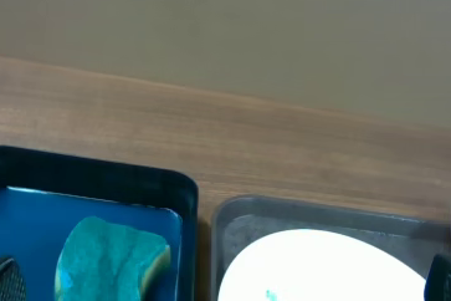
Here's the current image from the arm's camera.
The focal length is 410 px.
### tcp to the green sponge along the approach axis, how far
13.3cm.

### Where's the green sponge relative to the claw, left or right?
Left.

